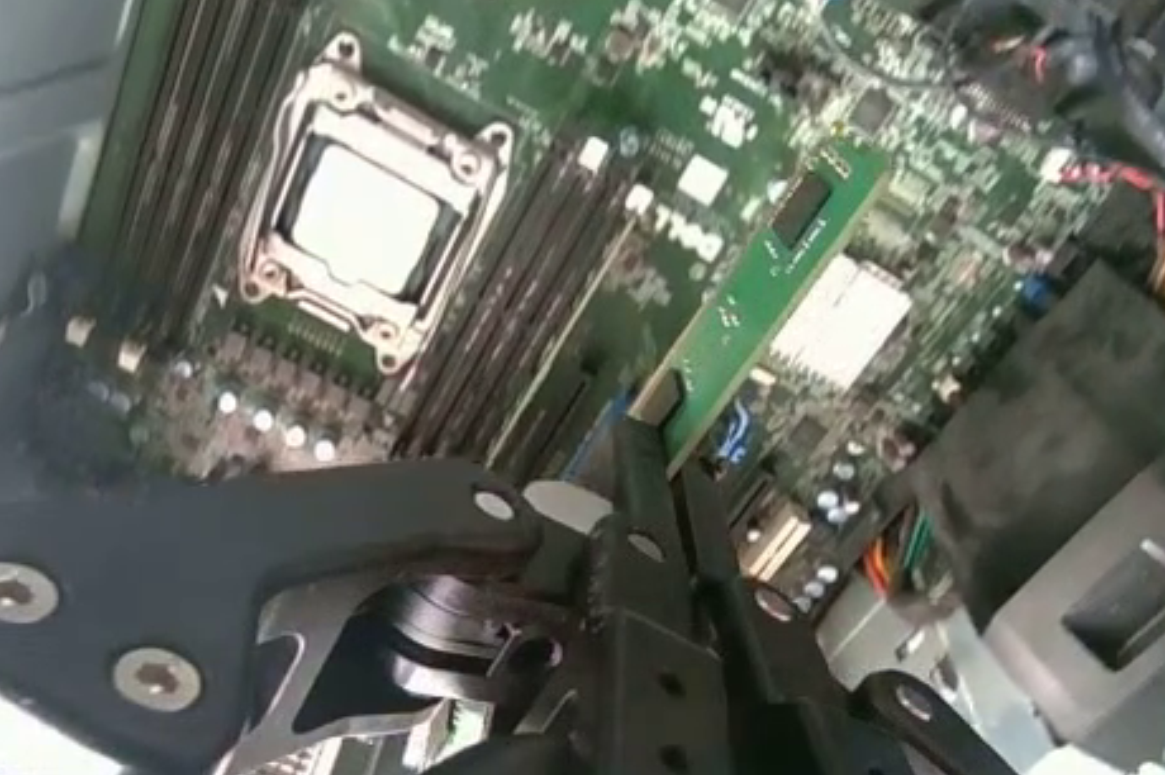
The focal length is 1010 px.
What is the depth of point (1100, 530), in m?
0.269
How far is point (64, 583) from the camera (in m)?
0.078
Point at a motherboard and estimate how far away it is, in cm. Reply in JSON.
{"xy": [441, 188], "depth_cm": 34.1}
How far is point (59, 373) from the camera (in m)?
0.391
